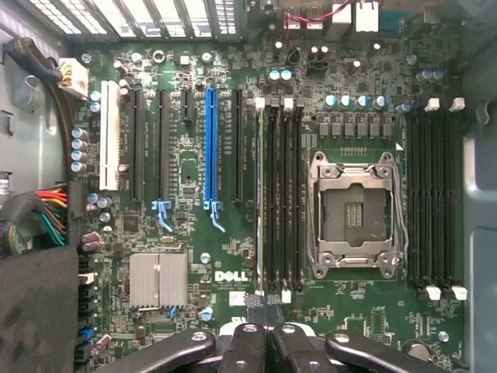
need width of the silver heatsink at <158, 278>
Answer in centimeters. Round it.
4cm
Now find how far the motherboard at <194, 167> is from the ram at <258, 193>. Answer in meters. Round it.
0.06m
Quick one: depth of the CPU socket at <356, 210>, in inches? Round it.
10in
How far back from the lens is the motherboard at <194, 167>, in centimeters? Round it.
25cm
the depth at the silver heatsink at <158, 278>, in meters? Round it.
0.24m
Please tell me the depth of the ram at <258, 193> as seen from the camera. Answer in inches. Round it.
10in
